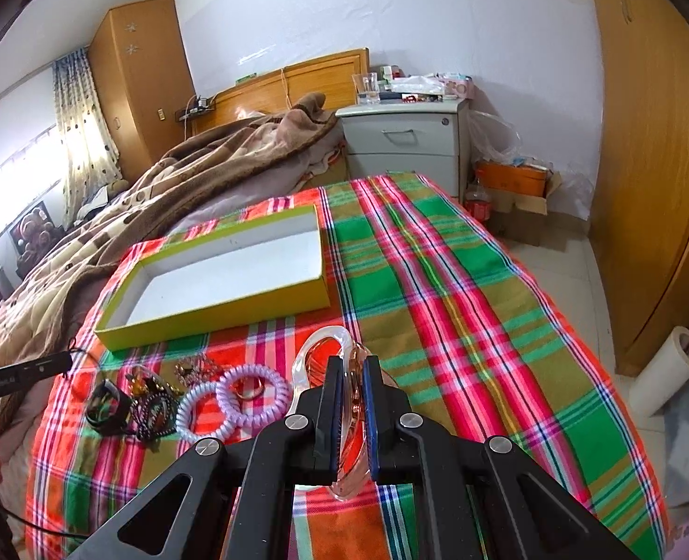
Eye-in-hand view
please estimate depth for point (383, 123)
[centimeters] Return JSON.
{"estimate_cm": 81.7}
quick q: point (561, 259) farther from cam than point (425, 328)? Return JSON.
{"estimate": true}
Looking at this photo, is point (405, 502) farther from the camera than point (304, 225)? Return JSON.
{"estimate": false}
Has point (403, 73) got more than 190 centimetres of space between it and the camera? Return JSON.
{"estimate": false}
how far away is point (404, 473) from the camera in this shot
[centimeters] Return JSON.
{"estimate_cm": 5.8}
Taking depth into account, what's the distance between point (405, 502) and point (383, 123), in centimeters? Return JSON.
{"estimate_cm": 93.8}
